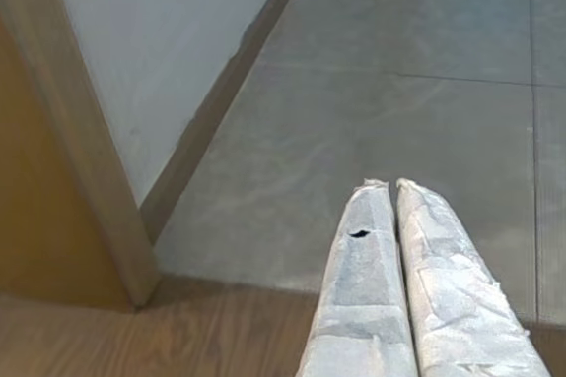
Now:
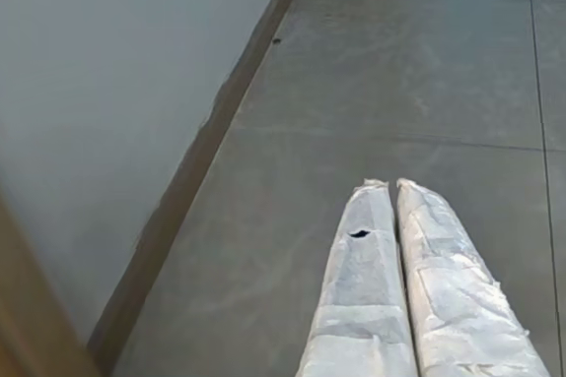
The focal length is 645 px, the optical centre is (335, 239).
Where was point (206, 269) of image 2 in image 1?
[233, 173]
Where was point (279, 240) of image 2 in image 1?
[296, 152]
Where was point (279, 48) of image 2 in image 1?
[298, 1]
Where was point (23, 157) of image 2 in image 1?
[92, 45]
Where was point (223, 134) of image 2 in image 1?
[248, 70]
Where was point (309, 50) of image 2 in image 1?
[325, 3]
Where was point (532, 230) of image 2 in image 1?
[518, 147]
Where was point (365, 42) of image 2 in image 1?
out of view
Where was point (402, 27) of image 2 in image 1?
out of view
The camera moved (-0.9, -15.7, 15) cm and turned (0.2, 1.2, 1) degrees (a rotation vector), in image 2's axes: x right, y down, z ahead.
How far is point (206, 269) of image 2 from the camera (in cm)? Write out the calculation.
In image 1: (233, 173)
Lens distortion: small
Corrected for the turn = (233, 173) rotated by (-0.2, -1.2, -1) degrees = (218, 177)
Disparity in y = 177 - 269 = -92 px
Pixels from centre = 177 - 239 = -62 px
Depth = (focal length × move down - pixels from centre × move ahead) / disparity = (645 × (-15.7) - (-62) × 15) / (-92) = (-10126.5 - (-930)) / (-92) = -9196.5 / (-92) = 100.0 cm
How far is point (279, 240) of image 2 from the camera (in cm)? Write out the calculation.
In image 1: (296, 152)
Lens distortion: small
Corrected for the turn = (296, 152) rotated by (-0.2, -1.2, -1) degrees = (281, 155)
Disparity in y = 155 - 240 = -85 px
Pixels from centre = 155 - 239 = -84 px
Depth = (focal length × move down - pixels from centre × move ahead) / disparity = (645 × (-15.7) - (-84) × 15) / (-85) = (-10126.5 - (-1260)) / (-85) = -8866.5 / (-85) = 104.3 cm
